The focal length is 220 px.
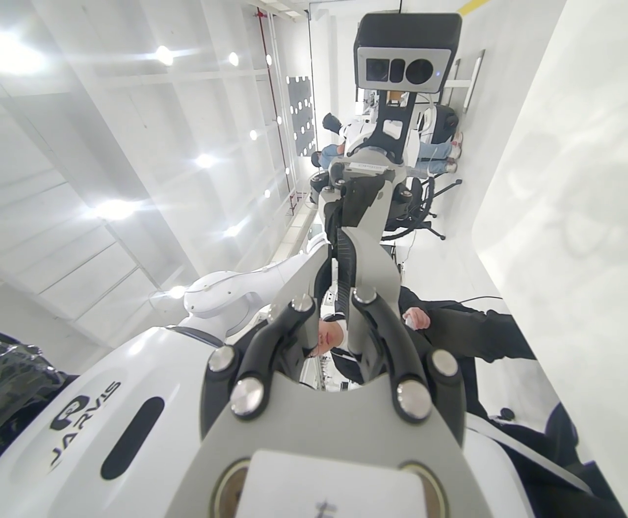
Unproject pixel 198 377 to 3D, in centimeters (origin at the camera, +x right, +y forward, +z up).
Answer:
(-19.0, 31.0, -19.2)

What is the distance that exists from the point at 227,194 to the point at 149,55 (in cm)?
222.5

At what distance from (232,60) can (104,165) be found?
3.197 m

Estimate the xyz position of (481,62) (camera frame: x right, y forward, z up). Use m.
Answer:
(1.332, 1.961, 1.616)

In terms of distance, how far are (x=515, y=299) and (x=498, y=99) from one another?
6.591 feet

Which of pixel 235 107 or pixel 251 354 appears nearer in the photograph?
pixel 251 354

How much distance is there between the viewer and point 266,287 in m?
0.475

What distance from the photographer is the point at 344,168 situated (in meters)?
0.200

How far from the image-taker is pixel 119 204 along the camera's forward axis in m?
3.077

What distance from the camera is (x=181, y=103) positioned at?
3563 mm

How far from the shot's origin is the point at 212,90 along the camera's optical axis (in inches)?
158.37

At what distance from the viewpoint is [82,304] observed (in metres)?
2.904

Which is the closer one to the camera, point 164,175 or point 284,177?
point 164,175

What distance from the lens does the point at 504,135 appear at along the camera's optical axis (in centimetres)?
153.2

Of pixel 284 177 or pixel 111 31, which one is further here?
pixel 284 177

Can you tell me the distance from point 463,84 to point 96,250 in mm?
4814

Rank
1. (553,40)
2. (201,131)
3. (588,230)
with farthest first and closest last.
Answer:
(201,131), (553,40), (588,230)

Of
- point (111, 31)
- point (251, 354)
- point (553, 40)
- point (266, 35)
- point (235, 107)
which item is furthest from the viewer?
point (266, 35)

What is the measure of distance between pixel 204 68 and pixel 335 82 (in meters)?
2.812

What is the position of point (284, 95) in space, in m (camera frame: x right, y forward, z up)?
(-1.236, 5.619, 3.775)

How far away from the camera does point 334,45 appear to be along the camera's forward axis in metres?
4.947

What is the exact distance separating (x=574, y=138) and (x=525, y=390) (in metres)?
1.395

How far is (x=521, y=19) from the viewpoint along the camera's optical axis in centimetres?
145.6
